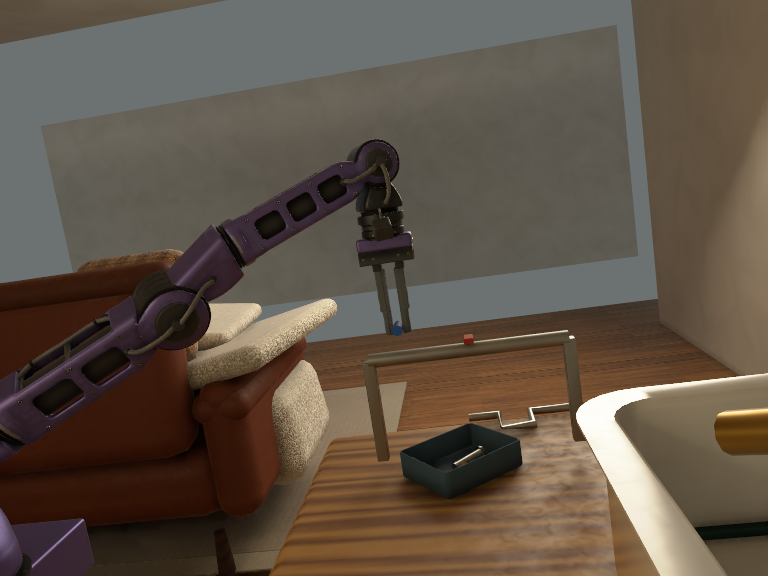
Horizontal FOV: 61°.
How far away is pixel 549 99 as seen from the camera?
27.853ft

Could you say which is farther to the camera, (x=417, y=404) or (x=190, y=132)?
(x=190, y=132)

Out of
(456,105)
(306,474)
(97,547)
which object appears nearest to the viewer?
(97,547)

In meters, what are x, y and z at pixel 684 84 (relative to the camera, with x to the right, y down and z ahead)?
(1.850, -1.253, 3.982)

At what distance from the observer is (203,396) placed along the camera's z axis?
2.319 meters

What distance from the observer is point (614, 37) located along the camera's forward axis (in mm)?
8292

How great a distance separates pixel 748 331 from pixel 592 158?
5432 mm

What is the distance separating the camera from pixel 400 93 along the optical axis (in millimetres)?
8664

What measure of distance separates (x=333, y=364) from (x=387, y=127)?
440.5 centimetres

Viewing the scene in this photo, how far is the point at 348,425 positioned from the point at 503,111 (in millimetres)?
5969

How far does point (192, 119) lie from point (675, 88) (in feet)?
22.064

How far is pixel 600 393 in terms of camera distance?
3.782 m

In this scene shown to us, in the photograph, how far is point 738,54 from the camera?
10.594ft

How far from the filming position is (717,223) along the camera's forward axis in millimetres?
3764

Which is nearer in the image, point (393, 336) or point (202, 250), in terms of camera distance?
point (202, 250)

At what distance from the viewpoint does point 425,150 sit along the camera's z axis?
875.0 cm

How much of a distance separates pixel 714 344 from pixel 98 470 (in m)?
3.560

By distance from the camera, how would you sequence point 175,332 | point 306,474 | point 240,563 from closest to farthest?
point 175,332
point 240,563
point 306,474

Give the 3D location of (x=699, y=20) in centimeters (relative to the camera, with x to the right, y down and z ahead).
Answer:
(177.4, -150.4, 363.7)

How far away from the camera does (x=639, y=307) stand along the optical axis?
576.4cm

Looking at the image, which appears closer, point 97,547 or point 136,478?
point 136,478

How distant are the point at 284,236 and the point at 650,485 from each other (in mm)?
554

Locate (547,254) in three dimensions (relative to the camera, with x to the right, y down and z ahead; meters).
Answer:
(2.227, -0.456, 8.810)
